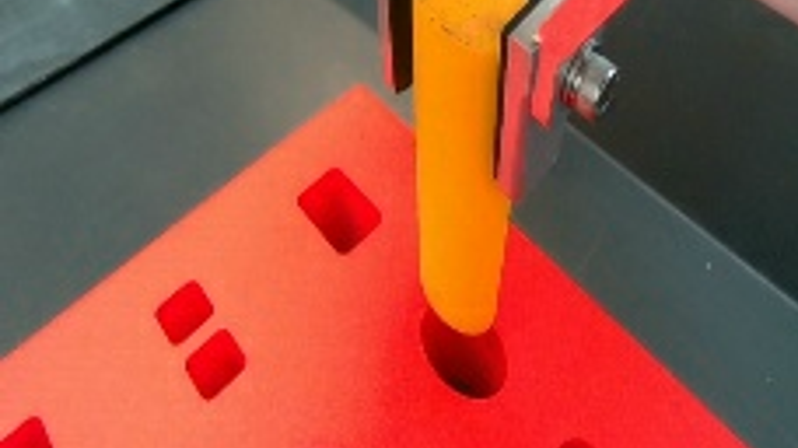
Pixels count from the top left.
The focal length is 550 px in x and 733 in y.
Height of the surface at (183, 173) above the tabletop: 0 in
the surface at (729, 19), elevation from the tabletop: 3 in
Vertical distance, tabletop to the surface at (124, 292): 2 in
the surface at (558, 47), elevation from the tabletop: 6 in
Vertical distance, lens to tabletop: 9 in
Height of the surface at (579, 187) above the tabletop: 0 in
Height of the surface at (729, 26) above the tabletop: 3 in
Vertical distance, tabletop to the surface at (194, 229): 2 in
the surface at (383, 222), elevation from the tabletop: 2 in
